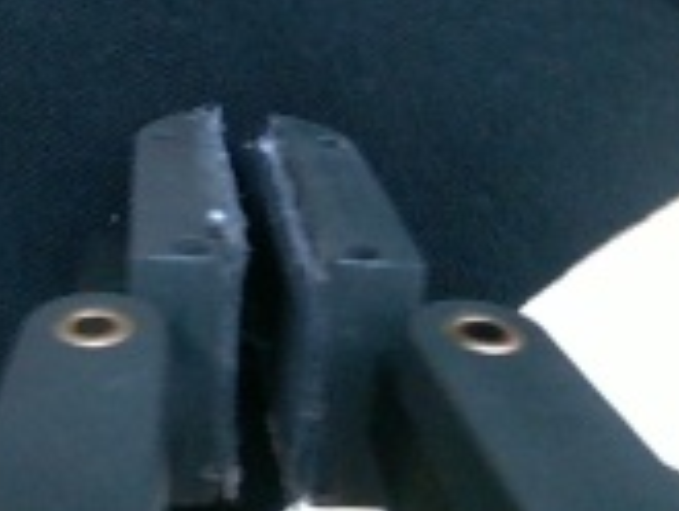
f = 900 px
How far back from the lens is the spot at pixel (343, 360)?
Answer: Roughly 7.6cm from the viewpoint.
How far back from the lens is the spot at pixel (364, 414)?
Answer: Roughly 7.9cm from the viewpoint.
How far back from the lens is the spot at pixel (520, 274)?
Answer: Roughly 10.7cm from the viewpoint.
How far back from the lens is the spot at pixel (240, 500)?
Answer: Roughly 9.5cm from the viewpoint.
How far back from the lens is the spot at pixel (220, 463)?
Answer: Roughly 7.8cm from the viewpoint.
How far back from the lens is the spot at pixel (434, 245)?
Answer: Roughly 10.5cm from the viewpoint.
